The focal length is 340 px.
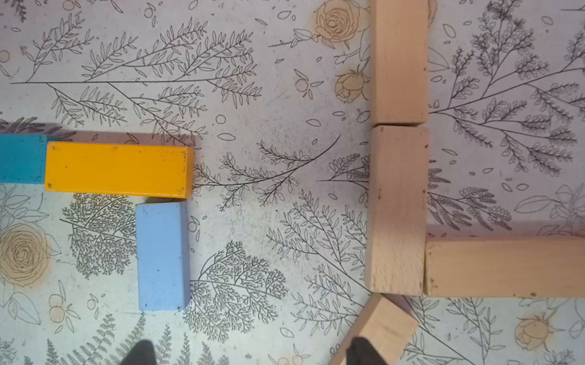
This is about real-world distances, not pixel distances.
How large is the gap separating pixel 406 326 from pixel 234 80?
0.561 ft

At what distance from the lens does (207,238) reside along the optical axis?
0.216 metres

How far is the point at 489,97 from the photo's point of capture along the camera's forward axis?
221 millimetres

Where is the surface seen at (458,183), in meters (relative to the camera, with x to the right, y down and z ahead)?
(0.099, 0.000, 0.221)

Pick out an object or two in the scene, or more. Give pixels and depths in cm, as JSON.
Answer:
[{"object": "pale-blue painted bar", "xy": [163, 254], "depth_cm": 20.0}, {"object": "long yellow painted bar", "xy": [118, 170], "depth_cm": 19.8}]

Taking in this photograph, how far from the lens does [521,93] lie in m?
0.222

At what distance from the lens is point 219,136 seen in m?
0.215

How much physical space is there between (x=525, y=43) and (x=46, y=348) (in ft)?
1.159

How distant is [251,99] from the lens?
21.6 cm

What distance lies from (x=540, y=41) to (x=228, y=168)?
0.664ft

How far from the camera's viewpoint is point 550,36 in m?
0.223

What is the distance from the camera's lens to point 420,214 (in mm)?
205

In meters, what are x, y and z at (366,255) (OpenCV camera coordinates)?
(0.043, 0.040, 0.214)

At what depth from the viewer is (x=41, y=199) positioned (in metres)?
0.210

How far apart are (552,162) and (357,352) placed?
0.643ft
